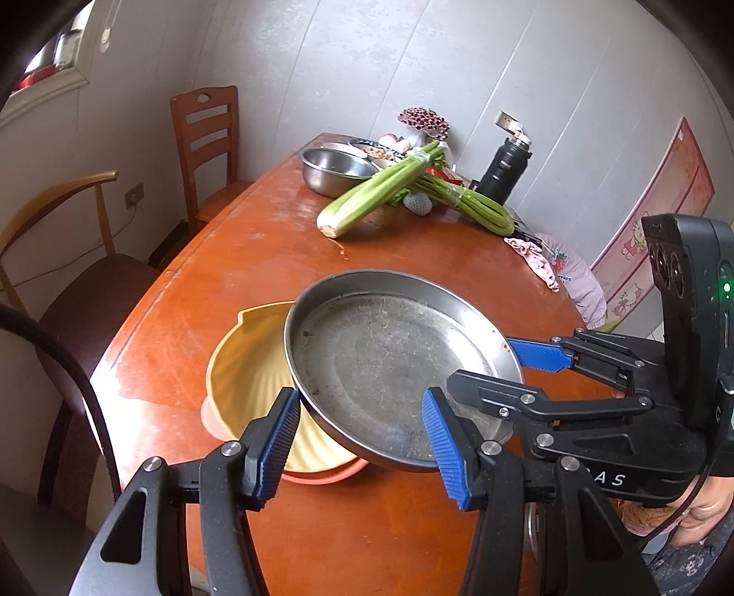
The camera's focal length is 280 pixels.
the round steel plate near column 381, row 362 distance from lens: 15.9 cm.
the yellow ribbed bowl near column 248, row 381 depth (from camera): 20.6 cm.
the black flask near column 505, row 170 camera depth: 65.3 cm.
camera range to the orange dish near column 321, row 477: 17.4 cm.
